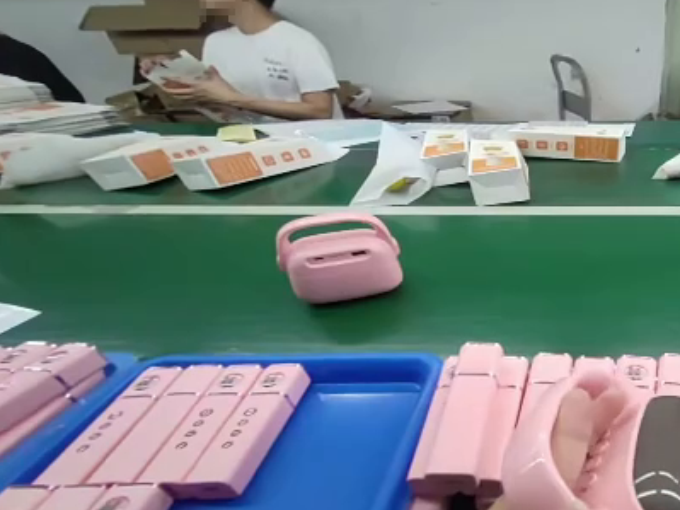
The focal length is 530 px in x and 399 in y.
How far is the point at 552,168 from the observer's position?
3.254ft

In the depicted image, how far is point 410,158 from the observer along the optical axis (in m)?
0.960

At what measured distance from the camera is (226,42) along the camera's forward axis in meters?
1.989

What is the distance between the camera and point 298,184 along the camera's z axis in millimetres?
1211

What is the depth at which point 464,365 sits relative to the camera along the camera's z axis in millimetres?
359

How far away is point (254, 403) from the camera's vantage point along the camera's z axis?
1.461 feet

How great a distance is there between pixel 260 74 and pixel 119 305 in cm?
104.5

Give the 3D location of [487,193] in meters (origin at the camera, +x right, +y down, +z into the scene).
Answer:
(0.213, -0.127, 0.819)

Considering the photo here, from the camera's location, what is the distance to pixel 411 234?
2.887 ft

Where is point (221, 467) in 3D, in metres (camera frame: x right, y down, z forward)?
(-0.066, 0.177, 0.399)

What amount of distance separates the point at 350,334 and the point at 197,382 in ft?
0.740

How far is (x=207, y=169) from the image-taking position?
1.103m

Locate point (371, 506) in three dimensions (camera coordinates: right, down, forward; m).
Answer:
(0.018, 0.193, 0.331)

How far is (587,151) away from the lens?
3.162ft
